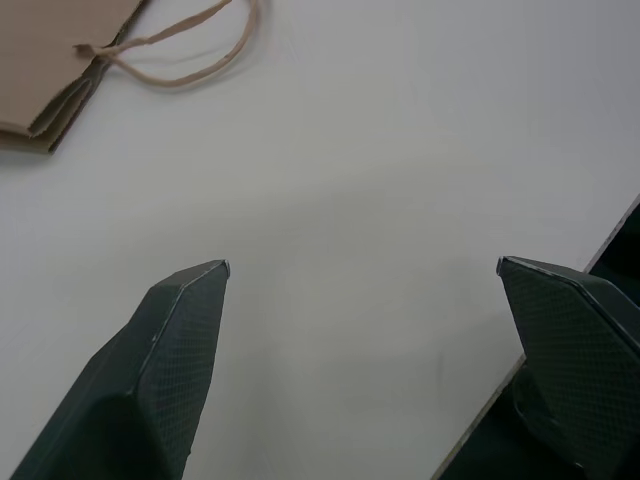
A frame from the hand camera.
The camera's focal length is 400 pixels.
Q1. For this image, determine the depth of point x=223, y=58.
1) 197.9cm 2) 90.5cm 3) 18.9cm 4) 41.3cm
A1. 3

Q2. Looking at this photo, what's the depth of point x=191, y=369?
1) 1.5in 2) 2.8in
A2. 2

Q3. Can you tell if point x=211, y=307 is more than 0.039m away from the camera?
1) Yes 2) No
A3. 1

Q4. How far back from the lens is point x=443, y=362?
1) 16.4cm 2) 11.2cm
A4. 2

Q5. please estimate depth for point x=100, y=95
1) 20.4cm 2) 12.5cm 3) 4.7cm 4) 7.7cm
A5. 1

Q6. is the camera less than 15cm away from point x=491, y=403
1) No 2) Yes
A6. 2

